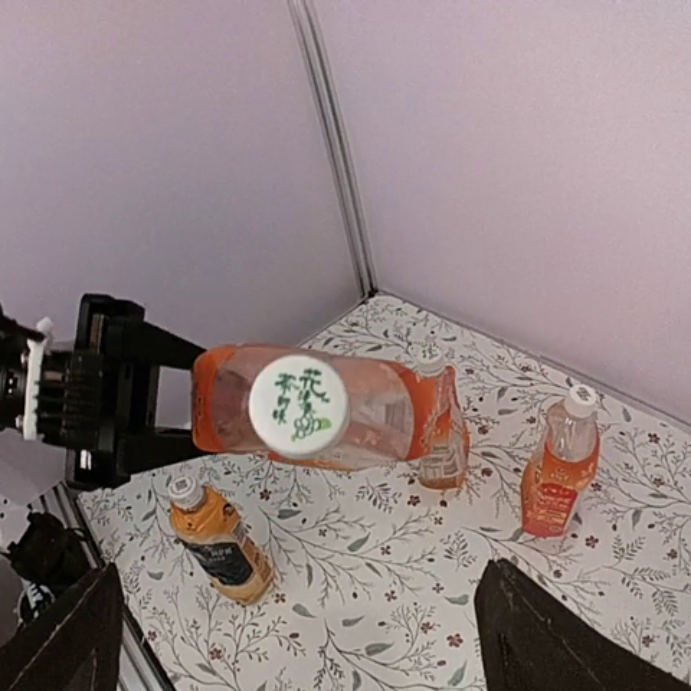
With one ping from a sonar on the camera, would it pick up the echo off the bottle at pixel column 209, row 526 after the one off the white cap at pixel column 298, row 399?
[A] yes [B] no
A
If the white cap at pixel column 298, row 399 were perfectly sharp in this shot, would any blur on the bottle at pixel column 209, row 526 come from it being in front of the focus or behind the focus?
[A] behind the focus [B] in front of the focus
A
